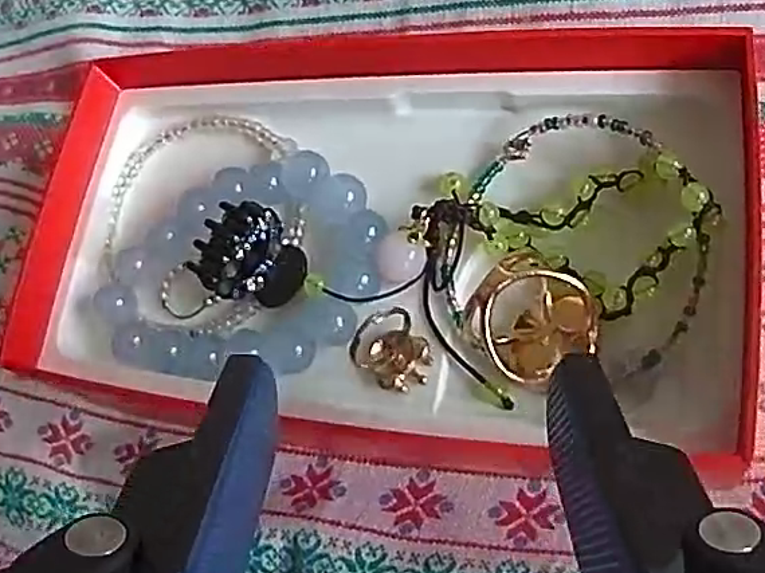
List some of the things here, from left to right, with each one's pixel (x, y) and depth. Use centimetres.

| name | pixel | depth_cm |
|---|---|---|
| gold ring | [384, 345] | 18.5 |
| gold ring | [563, 318] | 17.5 |

